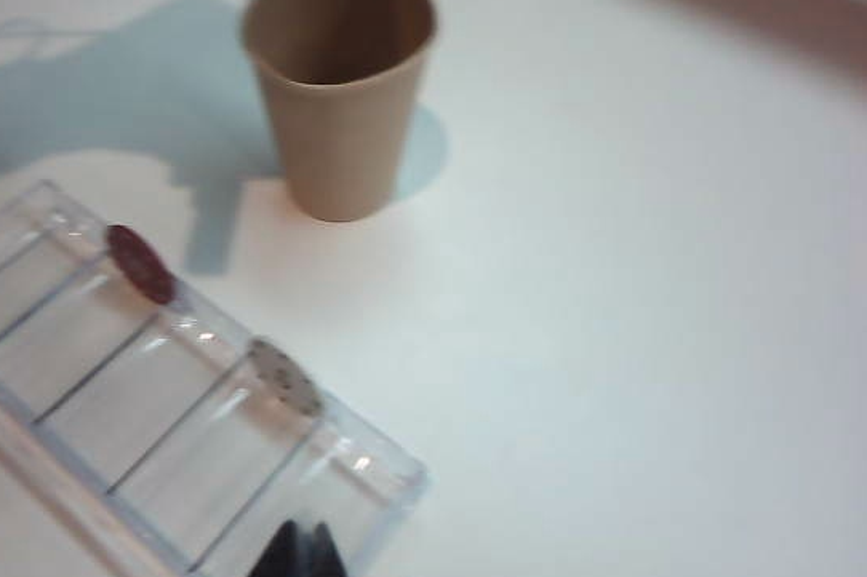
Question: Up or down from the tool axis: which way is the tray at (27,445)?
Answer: Down.

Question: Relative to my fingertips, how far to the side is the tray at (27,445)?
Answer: Left: 4.8 inches.

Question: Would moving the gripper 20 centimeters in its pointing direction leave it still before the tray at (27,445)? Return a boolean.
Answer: False

